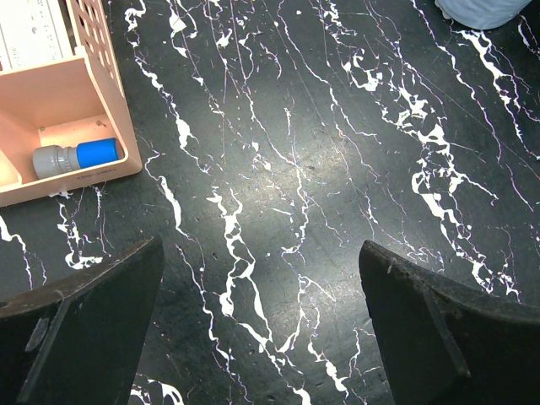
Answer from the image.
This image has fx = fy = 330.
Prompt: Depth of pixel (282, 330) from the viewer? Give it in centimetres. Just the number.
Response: 29.6

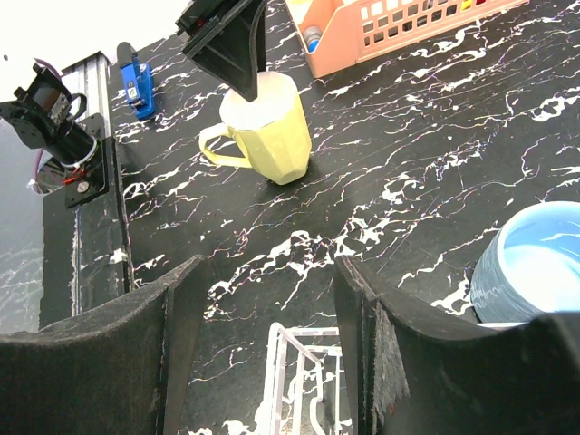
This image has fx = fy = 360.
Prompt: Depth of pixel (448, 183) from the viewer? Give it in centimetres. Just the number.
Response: 38.3

